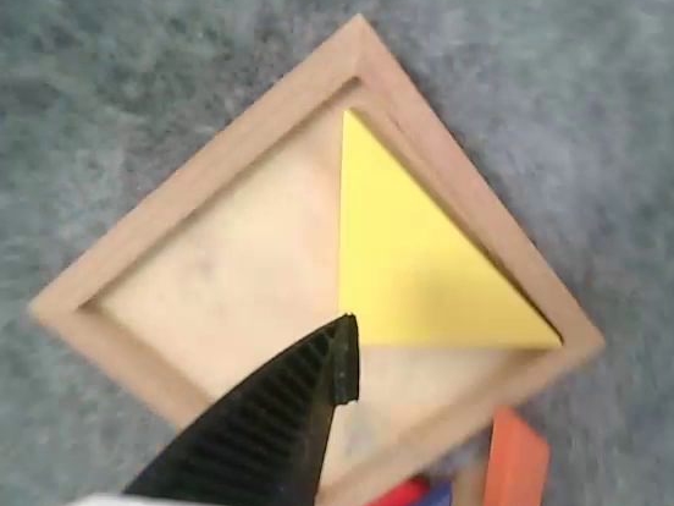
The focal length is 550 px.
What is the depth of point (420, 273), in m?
0.160
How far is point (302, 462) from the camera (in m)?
0.090
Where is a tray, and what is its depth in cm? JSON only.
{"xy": [202, 165], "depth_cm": 15.0}
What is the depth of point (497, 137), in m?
0.158
